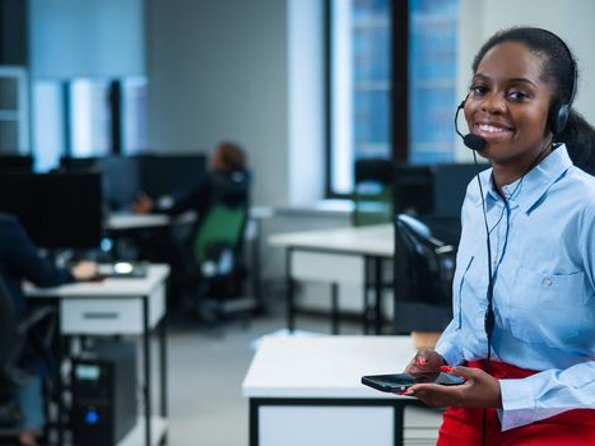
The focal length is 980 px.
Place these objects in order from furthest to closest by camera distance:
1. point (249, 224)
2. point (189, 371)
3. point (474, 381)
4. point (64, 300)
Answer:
point (249, 224)
point (189, 371)
point (64, 300)
point (474, 381)

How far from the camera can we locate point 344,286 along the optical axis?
23.2ft

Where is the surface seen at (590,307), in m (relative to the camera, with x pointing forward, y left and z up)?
(1.43, -0.43, -0.12)

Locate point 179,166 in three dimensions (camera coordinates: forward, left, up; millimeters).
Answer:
(7295, 880, 421)

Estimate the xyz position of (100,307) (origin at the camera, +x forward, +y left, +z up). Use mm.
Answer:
(3907, 786, -337)

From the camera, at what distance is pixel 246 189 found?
258 inches

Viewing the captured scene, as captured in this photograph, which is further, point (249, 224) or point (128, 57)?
point (128, 57)

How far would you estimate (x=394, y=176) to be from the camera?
5.28 m

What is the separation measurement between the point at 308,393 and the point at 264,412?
11cm

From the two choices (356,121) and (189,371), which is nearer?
(189,371)

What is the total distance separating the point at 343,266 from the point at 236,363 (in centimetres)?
107

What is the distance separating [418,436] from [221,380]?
266 centimetres

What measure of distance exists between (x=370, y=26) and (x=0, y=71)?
3956mm

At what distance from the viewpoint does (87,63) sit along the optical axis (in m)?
9.32

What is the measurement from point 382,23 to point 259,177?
152 cm

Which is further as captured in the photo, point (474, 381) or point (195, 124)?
point (195, 124)

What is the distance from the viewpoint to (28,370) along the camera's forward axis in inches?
144

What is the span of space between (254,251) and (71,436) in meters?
3.54

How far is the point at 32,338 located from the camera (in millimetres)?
3800

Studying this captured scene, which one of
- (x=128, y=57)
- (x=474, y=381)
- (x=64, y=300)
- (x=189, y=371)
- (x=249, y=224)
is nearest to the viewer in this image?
(x=474, y=381)

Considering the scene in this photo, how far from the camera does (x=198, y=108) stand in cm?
810

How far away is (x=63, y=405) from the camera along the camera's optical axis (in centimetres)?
395

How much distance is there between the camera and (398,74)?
7325 mm
